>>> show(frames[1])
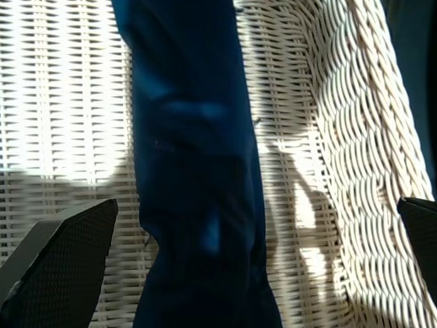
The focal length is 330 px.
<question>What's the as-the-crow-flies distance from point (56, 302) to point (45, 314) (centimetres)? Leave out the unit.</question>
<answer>0.4</answer>
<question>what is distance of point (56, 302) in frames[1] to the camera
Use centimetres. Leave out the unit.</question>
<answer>7.3</answer>
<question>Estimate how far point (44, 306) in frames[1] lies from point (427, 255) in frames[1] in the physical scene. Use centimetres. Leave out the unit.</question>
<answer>9.5</answer>
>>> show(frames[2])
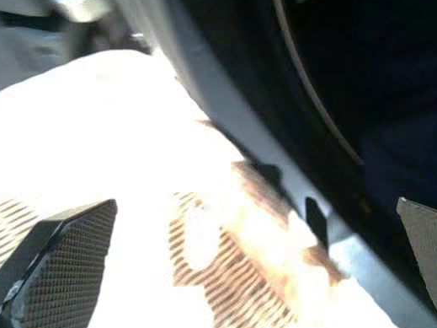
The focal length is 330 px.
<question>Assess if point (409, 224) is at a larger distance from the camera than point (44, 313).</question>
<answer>Yes</answer>
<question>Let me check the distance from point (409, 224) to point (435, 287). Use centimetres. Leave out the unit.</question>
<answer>1.9</answer>
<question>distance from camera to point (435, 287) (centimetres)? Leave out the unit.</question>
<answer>8.8</answer>
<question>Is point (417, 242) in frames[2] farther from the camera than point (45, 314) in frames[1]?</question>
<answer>Yes</answer>
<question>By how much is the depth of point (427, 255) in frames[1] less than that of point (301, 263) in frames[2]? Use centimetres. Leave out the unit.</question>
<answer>13.4</answer>
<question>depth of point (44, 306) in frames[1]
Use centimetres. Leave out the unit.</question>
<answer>6.9</answer>
